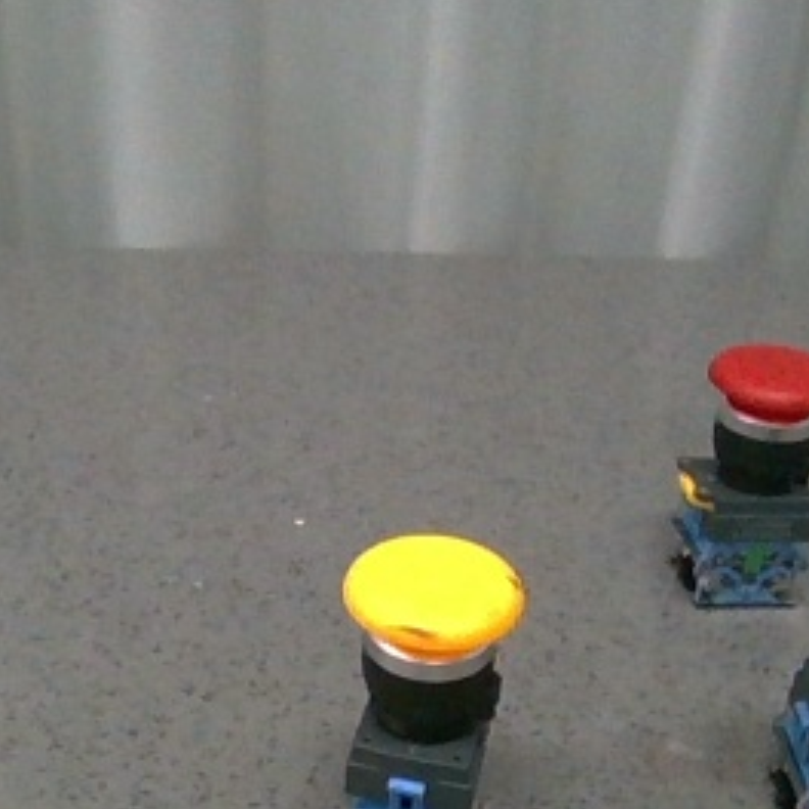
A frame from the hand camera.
In terms of depth, which comes first from the camera: the yellow cap near (436, 599) or the red cap near (776, 384)?
yellow cap
Give your best guess for how wide the yellow cap near (436, 599) is. In inches, please.
1.5
